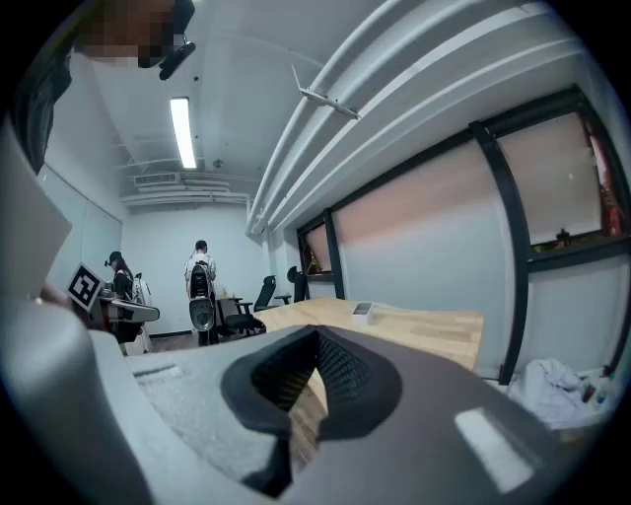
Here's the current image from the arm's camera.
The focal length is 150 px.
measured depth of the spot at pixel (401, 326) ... 0.604 metres
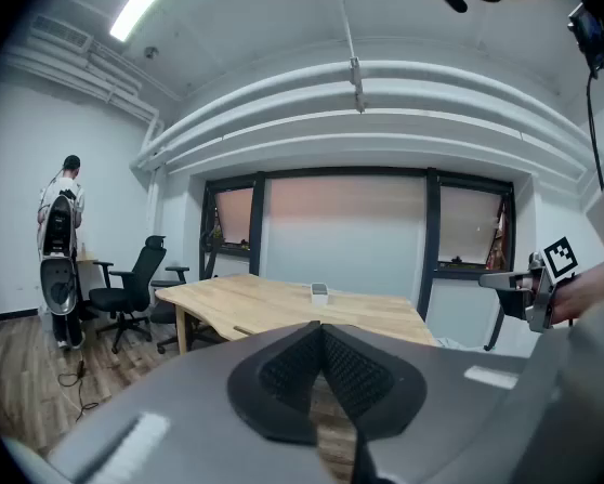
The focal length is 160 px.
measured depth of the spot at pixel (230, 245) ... 2.062 metres
